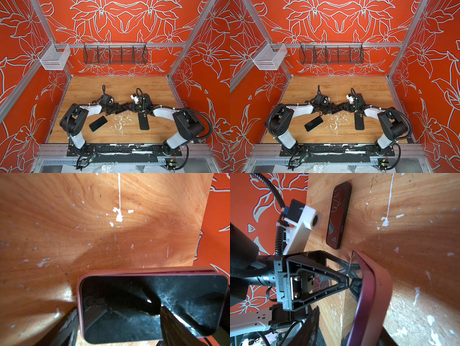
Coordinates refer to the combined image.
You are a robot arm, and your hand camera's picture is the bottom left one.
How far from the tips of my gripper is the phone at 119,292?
approximately 2.0cm
